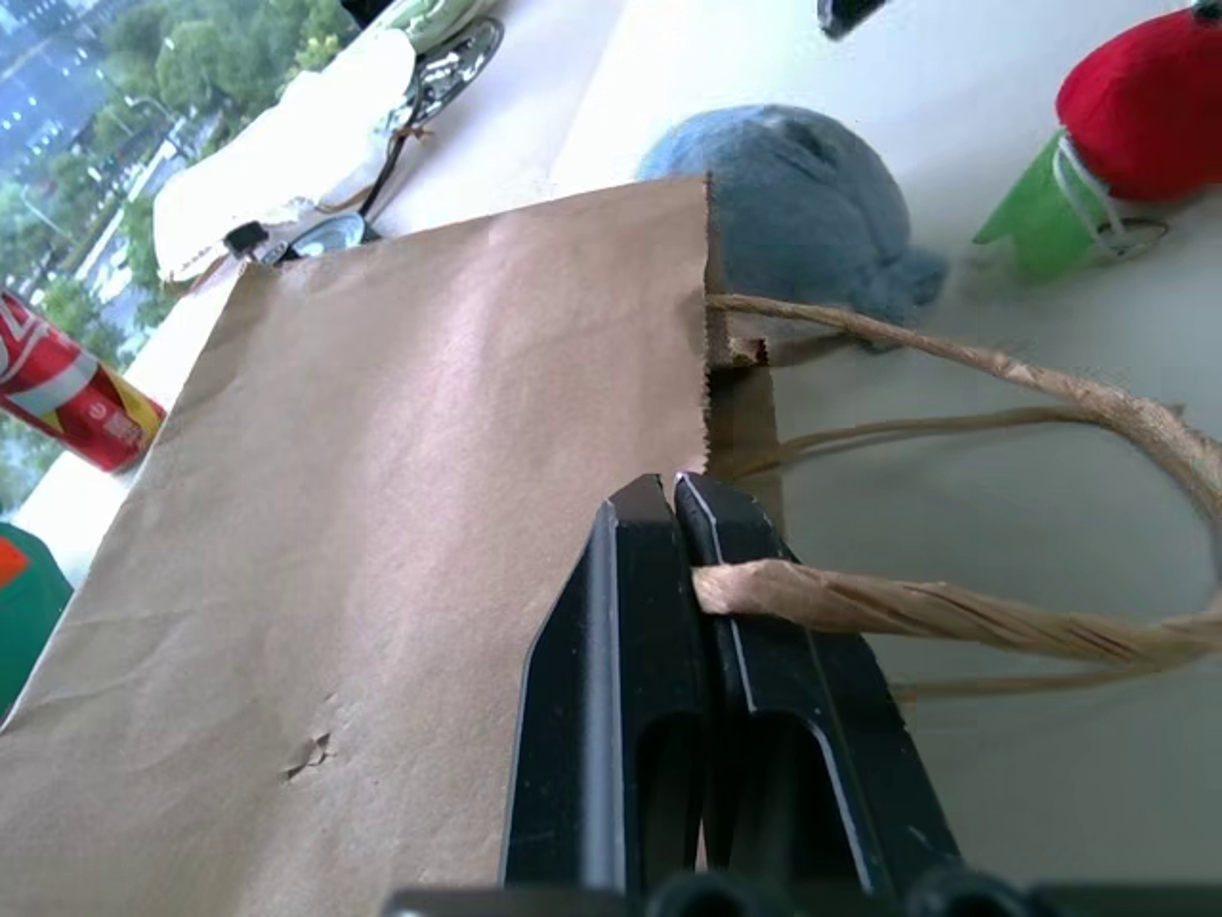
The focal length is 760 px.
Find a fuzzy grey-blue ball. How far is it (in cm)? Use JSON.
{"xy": [812, 201], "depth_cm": 20.4}
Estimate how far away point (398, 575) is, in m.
0.14
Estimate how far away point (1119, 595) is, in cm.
15.2
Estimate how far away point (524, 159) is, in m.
0.43
